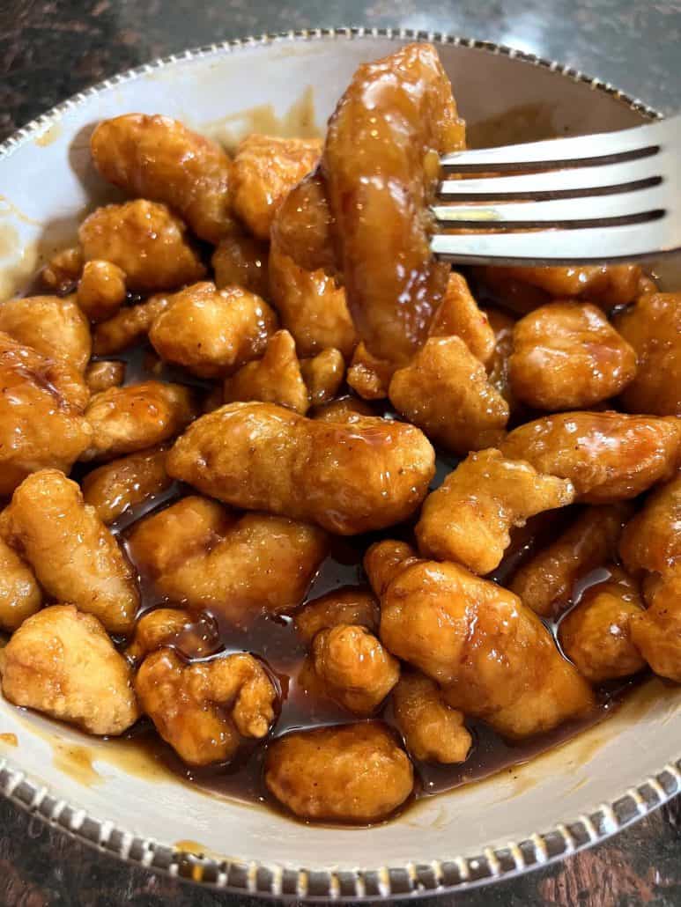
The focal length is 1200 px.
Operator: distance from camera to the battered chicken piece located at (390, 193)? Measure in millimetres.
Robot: From the viewpoint of this photo, the battered chicken piece located at (390, 193) is 255 mm away.
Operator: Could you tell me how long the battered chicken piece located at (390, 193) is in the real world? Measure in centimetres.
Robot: In the real world, the longest dimension of the battered chicken piece located at (390, 193) is about 6.6 cm.
